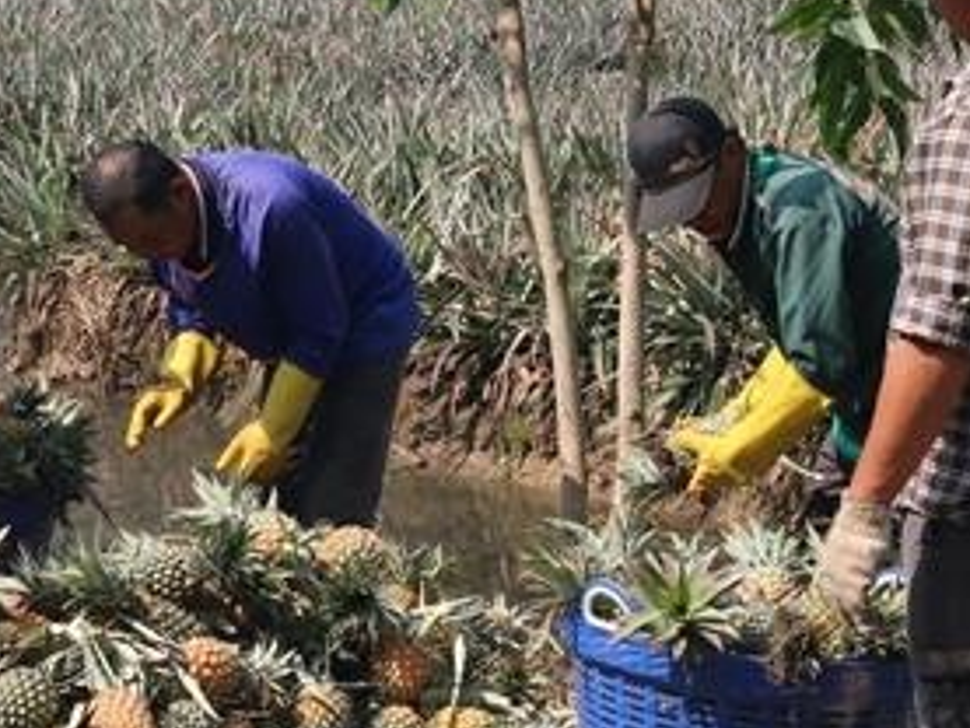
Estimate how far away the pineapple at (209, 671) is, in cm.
536.7
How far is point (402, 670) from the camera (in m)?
5.641
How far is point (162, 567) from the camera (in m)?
5.496
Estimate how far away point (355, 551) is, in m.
5.695
